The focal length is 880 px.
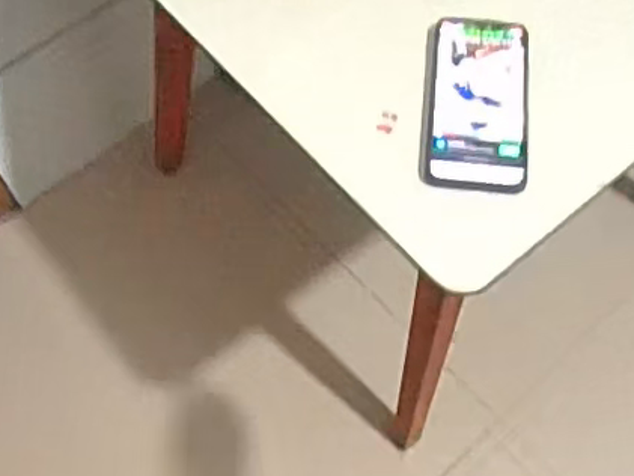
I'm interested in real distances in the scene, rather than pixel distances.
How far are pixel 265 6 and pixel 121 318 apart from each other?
0.896 m

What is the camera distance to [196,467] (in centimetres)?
137.2

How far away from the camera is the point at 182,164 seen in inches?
59.80

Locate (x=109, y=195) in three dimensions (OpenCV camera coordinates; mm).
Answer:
(-362, -76, 1539)

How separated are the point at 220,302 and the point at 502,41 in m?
0.903

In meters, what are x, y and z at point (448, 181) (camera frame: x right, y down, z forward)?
(0.107, -0.046, 0.710)

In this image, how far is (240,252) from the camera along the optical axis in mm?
1534

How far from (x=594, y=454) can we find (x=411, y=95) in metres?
0.761

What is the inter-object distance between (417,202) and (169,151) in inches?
34.34

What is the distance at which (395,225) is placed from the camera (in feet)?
2.289

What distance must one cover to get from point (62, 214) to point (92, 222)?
53mm

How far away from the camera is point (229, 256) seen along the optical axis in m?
1.542

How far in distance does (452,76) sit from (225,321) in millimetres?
896

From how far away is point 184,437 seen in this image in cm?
137.7

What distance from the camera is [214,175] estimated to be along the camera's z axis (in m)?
1.511

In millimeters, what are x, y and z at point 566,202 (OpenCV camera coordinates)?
(200, -29, 692)

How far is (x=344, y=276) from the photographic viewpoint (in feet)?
4.804

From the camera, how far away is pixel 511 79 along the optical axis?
0.745 meters
